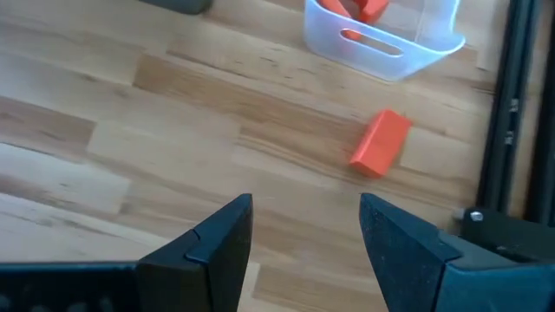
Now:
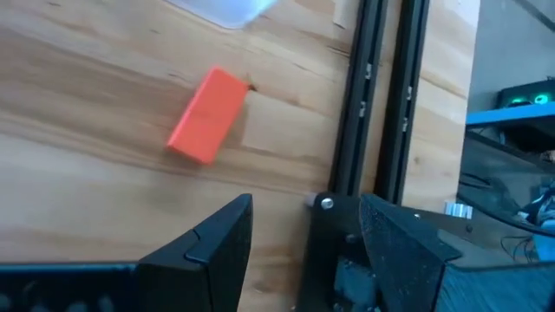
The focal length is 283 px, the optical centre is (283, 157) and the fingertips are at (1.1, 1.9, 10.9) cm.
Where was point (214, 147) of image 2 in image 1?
[386, 165]
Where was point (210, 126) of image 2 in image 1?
[383, 150]
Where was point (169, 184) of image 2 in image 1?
[350, 190]
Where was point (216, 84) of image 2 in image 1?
[387, 120]
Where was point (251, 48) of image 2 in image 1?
[408, 94]
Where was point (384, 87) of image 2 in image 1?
[533, 118]
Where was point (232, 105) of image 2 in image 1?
[399, 135]
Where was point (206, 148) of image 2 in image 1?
[381, 165]
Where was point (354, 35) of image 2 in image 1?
[497, 75]
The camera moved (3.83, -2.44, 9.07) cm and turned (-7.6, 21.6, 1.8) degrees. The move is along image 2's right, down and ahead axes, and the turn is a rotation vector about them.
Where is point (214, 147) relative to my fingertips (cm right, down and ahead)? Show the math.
In image 1: (386, 165)
Lens distortion: small
Without the rotation = (386, 165) rotated by (7.6, -21.6, -1.8) degrees = (275, 126)
Parallax in x = 275 − 214 = 61 px
Pixels from centre = 275 − 283 = -8 px
Depth = (focal length × move right − pixels from centre × move ahead) ÷ parallax = (283 × 3.83 − (-8) × 9.07) ÷ 61 = (1083.89 − (-72.56)) ÷ 61 = 1156.45 ÷ 61 = 19.0 cm
Right of the camera = (x − centre x) × depth ÷ focal length = (214 − 283) × 19.0 ÷ 283 = -4.6 cm
Down from the camera = (y − centre y) × depth ÷ focal length = (147 − 157) × 19.0 ÷ 283 = -0.7 cm
From the fingertips = (right, down, depth) − fingertips = (-4.6, -0.7, 19.0) − (1.1, 1.9, 10.9) = (-5.7, -2.6, 8.1) cm
Between the fingers? no
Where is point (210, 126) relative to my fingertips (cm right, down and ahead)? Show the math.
In image 1: (383, 150)
Lens distortion: small
Without the rotation = (383, 150) rotated by (7.6, -21.6, -1.8) degrees = (272, 112)
Parallax in x = 272 − 210 = 62 px
Pixels from centre = 272 − 283 = -11 px
Depth = (focal length × move right − pixels from centre × move ahead) ÷ parallax = (283 × 3.83 − (-11) × 9.07) ÷ 62 = (1083.89 − (-99.77)) ÷ 62 = 1183.66 ÷ 62 = 19.1 cm
Right of the camera = (x − centre x) × depth ÷ focal length = (210 − 283) × 19.1 ÷ 283 = -4.9 cm
Down from the camera = (y − centre y) × depth ÷ focal length = (126 − 157) × 19.1 ÷ 283 = -2.1 cm
From the fingertips = (right, down, depth) − fingertips = (-4.9, -2.1, 19.1) − (1.1, 1.9, 10.9) = (-6.0, -4.0, 8.2) cm
Between the fingers? no
